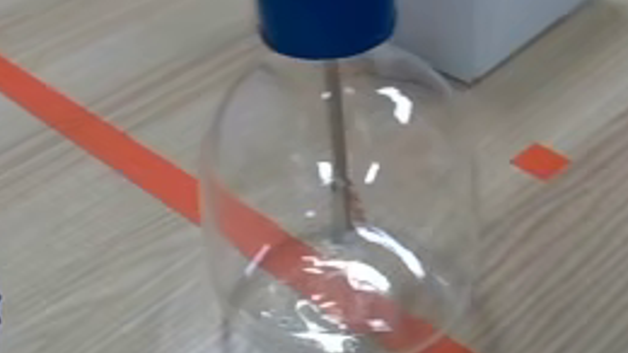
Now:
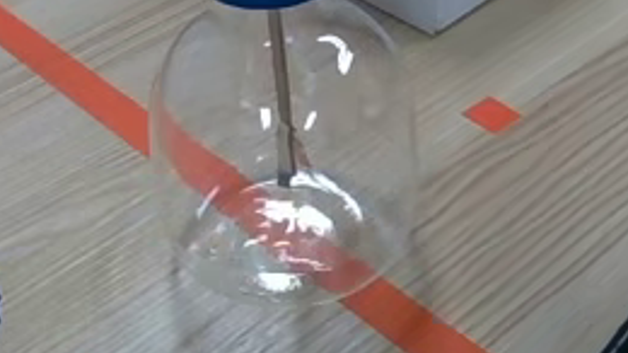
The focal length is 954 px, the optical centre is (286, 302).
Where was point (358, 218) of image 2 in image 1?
[416, 274]
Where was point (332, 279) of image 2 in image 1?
[392, 338]
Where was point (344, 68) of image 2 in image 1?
[403, 118]
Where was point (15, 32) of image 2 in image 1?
[42, 97]
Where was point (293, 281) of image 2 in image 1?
[351, 342]
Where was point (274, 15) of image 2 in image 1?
[331, 66]
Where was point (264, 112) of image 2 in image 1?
[322, 166]
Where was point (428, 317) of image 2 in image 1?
out of view
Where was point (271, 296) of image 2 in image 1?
out of view
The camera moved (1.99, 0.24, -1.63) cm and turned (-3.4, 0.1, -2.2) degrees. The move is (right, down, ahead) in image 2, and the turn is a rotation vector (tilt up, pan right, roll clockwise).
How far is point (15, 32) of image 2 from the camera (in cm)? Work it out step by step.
Same point in image 1: (42, 97)
Lens distortion: small
Without the rotation = (42, 97) rotated by (3.4, -0.1, 2.2) degrees = (46, 27)
Parallax in x = 46 - 15 = 31 px
Pixels from centre = 46 - 286 = -240 px
Depth = (focal length * move right - pixels from centre * move ahead) / parallax = (954 * 1.99 - (-240) * (-1.63)) / 31 = (1898.46 - 391.2) / 31 = 1507.26 / 31 = 48.6 cm
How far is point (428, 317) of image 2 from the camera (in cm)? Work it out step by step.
Same point in image 1: out of view, so can't triangulate
Depth by eye: about 33.6 cm
